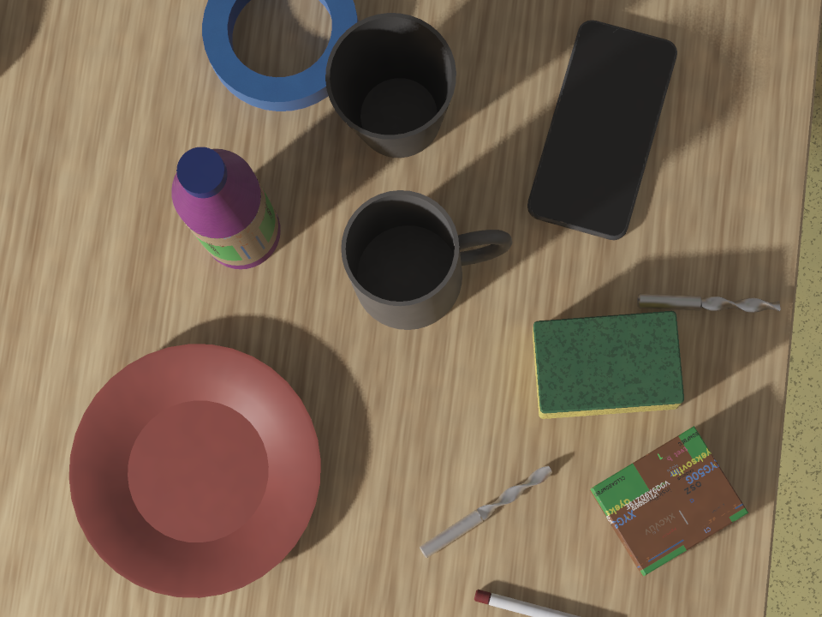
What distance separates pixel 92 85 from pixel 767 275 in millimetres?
509

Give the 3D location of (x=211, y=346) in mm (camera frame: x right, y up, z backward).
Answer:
(-140, -27, -1257)

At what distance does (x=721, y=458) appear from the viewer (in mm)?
1245

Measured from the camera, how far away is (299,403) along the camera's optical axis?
1247mm

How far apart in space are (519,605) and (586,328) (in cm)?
19.6

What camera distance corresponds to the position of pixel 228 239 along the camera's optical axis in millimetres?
1185

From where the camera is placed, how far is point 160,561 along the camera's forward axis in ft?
4.069

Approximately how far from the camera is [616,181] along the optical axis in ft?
4.177

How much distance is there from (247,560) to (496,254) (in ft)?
0.898

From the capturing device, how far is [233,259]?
4.091 ft

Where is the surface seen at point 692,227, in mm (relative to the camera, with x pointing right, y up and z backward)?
(201, 58, -1273)

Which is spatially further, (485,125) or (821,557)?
(821,557)

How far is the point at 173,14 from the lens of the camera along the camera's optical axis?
1319 mm

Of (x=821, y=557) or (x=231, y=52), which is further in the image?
(x=821, y=557)

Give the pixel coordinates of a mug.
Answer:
[410,258]

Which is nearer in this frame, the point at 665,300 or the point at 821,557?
the point at 665,300

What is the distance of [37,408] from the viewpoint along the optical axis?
127.5cm

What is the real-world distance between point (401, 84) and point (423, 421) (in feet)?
0.807
